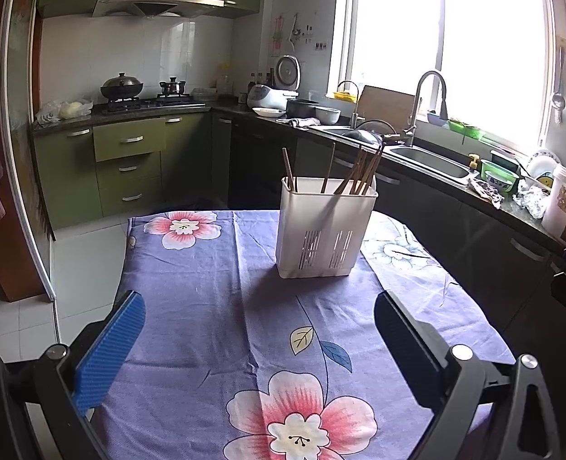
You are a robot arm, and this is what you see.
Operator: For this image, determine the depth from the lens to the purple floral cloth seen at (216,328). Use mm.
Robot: It's 363 mm away.
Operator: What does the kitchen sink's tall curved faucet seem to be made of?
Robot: The faucet seems to be made of shiny metal.
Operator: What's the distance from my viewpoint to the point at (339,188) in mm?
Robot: Around 400 mm.
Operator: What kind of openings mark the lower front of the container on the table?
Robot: Narrow slanted slots
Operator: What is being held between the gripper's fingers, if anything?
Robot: Nothing
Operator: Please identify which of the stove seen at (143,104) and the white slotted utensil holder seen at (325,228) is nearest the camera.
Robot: The white slotted utensil holder is in front.
